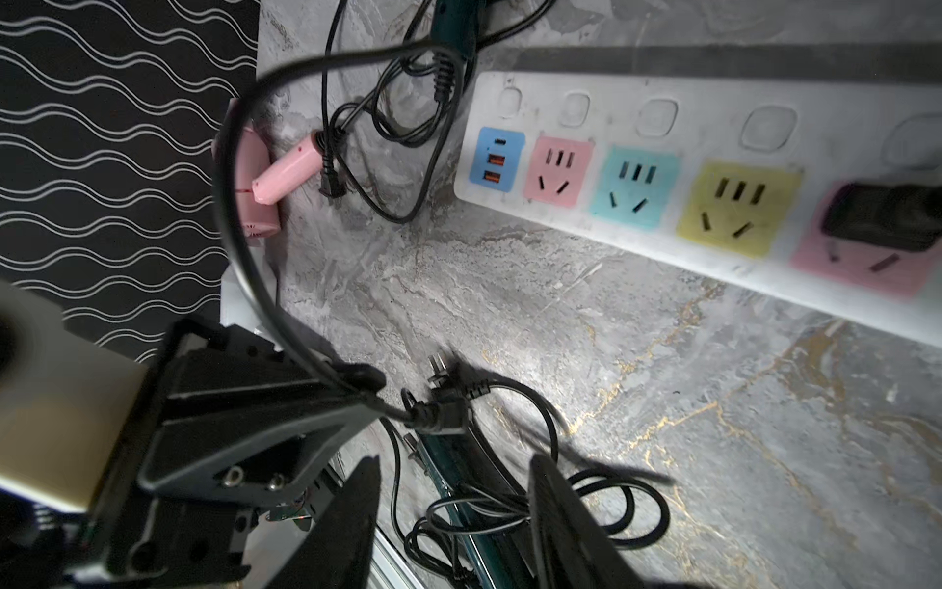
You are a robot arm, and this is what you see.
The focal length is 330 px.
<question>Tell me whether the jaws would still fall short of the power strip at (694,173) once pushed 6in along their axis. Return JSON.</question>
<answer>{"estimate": false}</answer>
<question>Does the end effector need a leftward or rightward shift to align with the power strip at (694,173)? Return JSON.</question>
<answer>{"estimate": "right"}</answer>
